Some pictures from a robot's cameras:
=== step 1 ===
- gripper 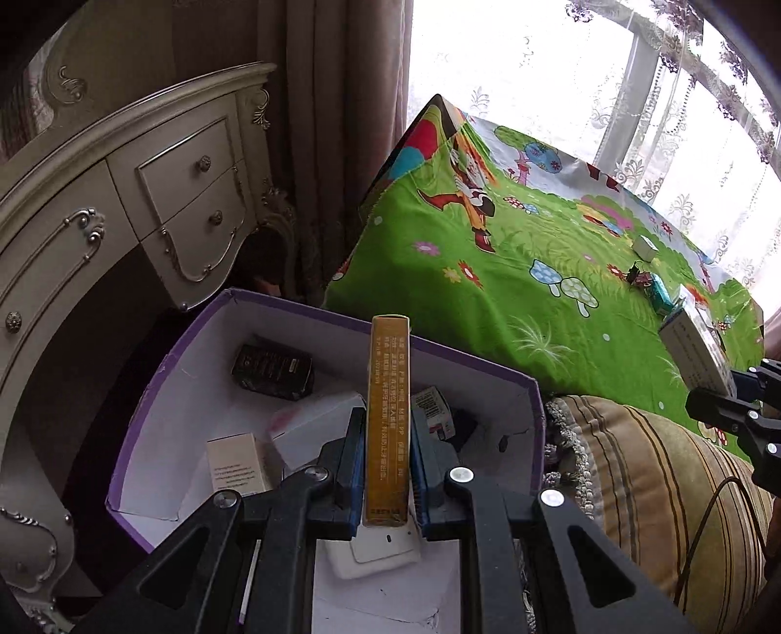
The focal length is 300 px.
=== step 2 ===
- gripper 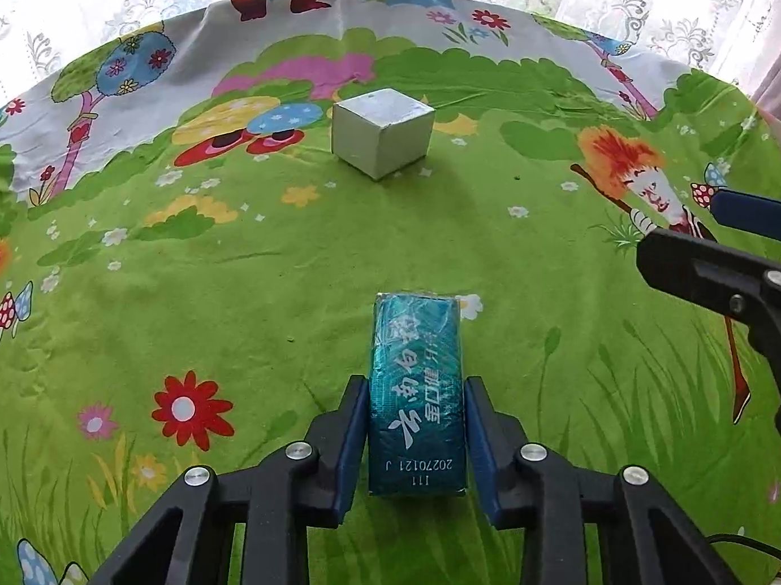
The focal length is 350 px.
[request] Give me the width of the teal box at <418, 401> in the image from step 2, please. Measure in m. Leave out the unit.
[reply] 0.029
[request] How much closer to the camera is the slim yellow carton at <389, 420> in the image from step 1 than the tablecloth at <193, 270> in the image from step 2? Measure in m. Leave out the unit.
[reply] 0.047
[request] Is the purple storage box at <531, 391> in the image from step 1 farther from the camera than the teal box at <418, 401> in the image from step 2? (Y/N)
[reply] Y
